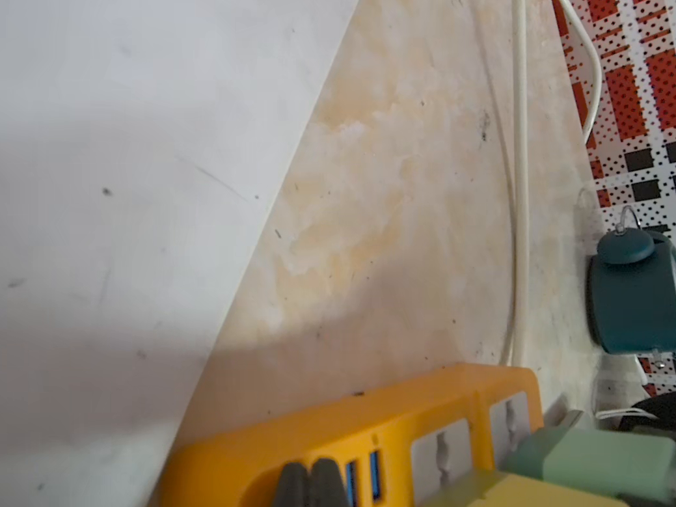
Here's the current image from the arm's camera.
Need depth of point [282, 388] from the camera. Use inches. 5.3
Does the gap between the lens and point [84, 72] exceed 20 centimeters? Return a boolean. false
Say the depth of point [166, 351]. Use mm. 96
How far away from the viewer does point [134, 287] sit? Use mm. 91
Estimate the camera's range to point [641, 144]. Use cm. 45.9
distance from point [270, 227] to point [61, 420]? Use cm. 7.5
